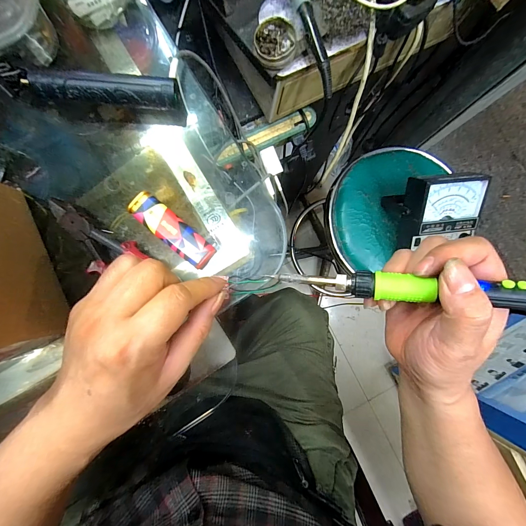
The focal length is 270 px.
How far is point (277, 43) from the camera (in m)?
0.284
